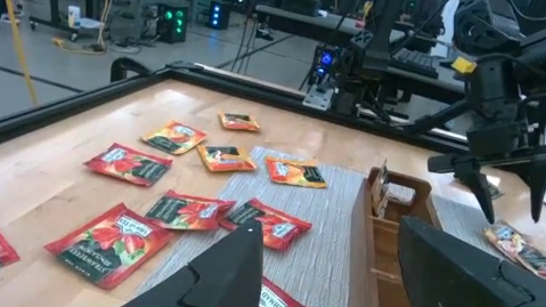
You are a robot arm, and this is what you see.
width (the red sachets near [114, 241]): 0.071 m
